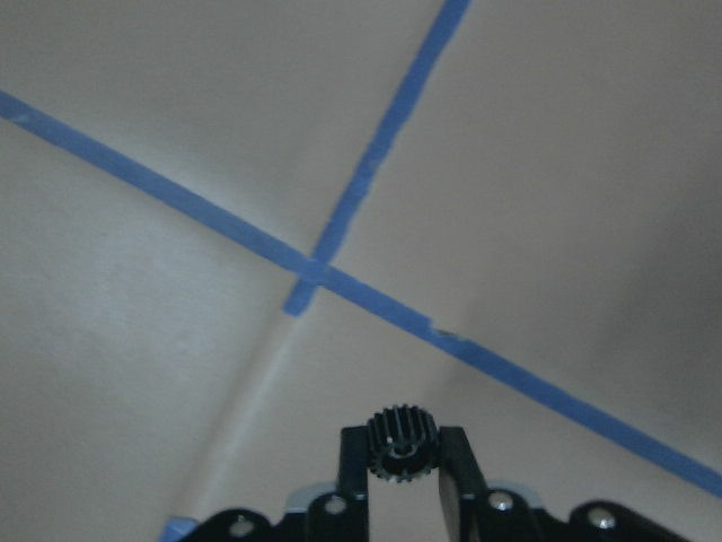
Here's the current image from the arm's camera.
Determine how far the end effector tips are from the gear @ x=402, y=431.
around 18 millimetres
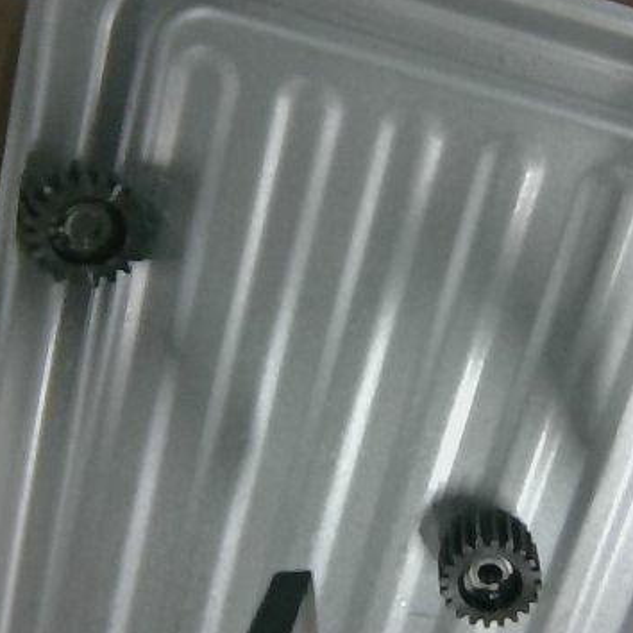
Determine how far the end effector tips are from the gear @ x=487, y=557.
around 14 millimetres
